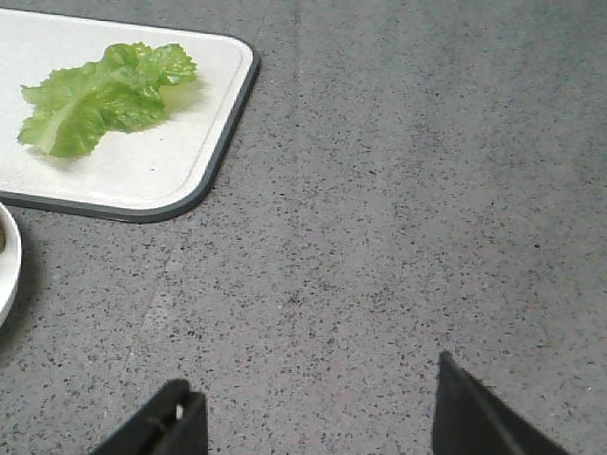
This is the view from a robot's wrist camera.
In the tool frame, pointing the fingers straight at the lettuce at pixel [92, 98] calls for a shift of 17 centimeters to the left and 3 centimeters up.
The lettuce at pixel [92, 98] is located 39 centimeters from the end effector's fingertips.
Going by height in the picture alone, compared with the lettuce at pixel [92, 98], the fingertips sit lower.
